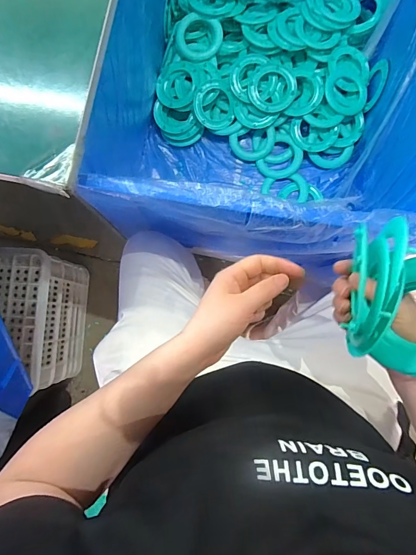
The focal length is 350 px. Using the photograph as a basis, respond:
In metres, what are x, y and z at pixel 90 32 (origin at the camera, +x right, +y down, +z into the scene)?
(-0.148, -0.306, 0.427)

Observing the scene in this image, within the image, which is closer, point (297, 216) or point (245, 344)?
point (297, 216)

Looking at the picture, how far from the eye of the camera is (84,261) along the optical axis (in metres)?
1.127

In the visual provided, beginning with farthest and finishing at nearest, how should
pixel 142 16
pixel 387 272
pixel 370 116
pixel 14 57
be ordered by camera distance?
1. pixel 370 116
2. pixel 142 16
3. pixel 14 57
4. pixel 387 272

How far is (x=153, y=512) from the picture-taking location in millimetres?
205

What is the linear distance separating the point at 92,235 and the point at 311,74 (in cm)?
75.1

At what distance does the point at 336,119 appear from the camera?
832mm

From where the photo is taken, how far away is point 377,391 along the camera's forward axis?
19.37 inches

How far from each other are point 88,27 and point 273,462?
1.686 feet

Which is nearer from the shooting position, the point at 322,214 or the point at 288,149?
the point at 322,214

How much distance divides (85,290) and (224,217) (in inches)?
29.90

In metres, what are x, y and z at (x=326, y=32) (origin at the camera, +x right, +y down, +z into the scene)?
(0.267, -0.559, 0.823)

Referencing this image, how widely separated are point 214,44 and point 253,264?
69.2 centimetres

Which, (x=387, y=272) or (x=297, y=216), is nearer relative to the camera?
(x=387, y=272)

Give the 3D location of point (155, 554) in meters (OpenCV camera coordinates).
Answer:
(-0.028, 0.145, 0.186)

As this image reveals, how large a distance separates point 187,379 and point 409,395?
0.225 metres

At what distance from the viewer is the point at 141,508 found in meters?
0.206

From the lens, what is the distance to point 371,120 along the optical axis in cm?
80.3

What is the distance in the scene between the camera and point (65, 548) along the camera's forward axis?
18.3 centimetres

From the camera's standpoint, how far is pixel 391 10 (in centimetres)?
78.0

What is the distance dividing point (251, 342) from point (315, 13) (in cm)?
77.7

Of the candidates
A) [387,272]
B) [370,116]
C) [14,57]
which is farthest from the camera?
[370,116]

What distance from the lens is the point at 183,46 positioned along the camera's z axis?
0.813 metres
